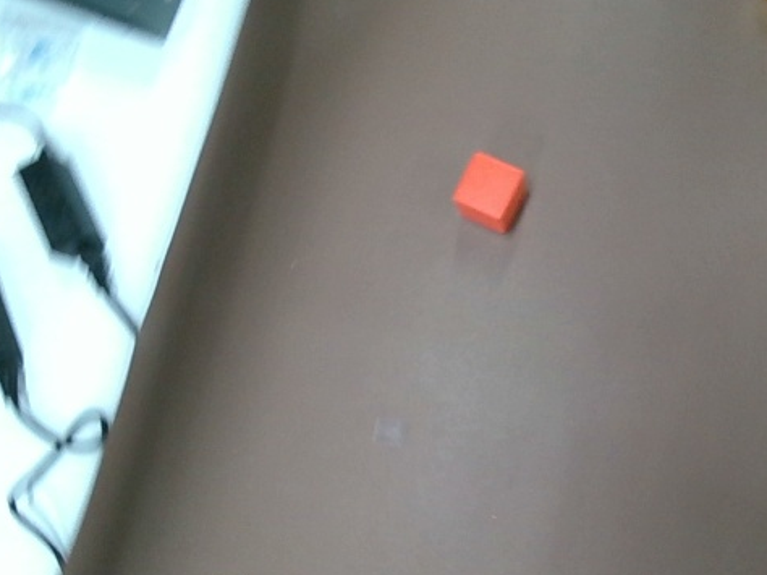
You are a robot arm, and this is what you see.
Side to side, the width of the red block is about 61 millimeters.
From the viewpoint of this photo, the red block is 582 millimeters away.
